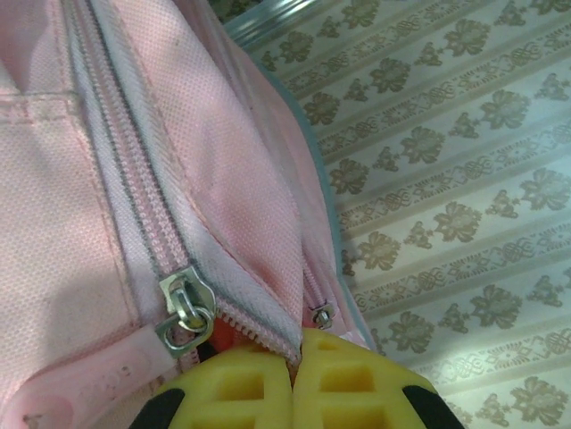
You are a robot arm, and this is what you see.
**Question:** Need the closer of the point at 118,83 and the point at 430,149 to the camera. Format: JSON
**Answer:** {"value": "point at 118,83"}

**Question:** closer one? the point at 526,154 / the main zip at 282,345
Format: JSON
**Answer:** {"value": "main zip at 282,345"}

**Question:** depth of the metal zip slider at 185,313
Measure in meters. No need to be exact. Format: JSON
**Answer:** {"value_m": 0.07}

